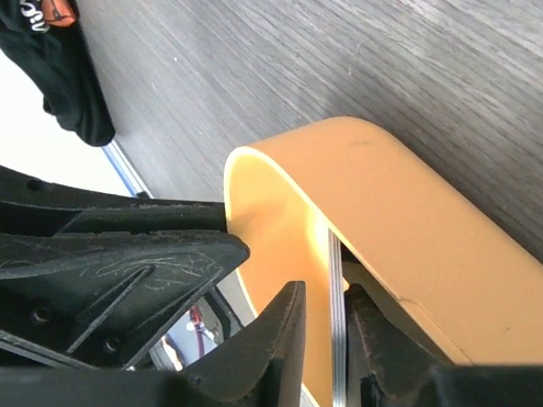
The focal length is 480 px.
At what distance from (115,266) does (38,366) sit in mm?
49

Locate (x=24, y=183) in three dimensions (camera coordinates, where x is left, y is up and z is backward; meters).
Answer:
(0.093, 0.007, -0.194)

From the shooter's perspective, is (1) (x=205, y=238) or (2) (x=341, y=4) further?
(1) (x=205, y=238)

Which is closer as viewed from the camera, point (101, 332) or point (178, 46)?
point (101, 332)

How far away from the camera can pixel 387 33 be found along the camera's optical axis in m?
0.133

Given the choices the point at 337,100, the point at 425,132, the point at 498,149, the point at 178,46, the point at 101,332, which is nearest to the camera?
the point at 498,149

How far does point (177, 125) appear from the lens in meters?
0.346

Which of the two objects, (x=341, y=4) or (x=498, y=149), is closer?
(x=498, y=149)

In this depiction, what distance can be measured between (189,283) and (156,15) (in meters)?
0.182

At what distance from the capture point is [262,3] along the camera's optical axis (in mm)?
186

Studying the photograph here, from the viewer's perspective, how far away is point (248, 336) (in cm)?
9.7

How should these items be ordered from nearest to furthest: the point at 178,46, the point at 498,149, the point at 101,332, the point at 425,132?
the point at 498,149 < the point at 425,132 < the point at 101,332 < the point at 178,46

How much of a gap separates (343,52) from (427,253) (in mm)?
77

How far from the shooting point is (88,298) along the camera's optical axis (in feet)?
0.609

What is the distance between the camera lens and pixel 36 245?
0.172 metres

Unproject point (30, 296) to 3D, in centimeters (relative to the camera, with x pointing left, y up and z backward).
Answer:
(8.7, -3.4, -18.3)

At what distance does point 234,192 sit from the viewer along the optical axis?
170 millimetres

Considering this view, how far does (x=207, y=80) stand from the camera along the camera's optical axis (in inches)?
10.36

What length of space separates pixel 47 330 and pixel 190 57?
0.161m

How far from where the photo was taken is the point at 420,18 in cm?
12.0

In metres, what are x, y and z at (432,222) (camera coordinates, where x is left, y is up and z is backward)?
(-0.041, -0.005, -0.115)

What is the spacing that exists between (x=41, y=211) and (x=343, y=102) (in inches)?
4.64
